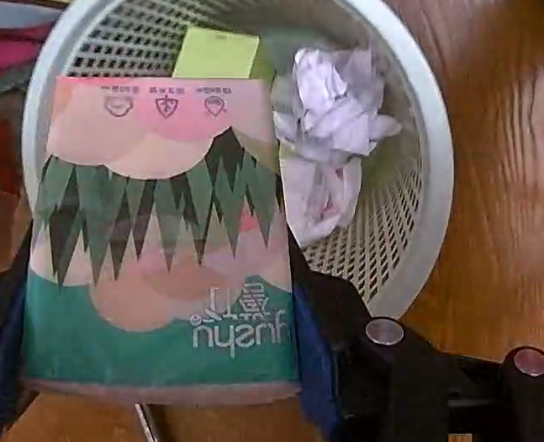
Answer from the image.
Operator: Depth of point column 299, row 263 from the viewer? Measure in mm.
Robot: Around 103 mm
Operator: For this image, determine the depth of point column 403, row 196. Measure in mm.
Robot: Around 307 mm
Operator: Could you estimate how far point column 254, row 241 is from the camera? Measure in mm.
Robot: Around 101 mm
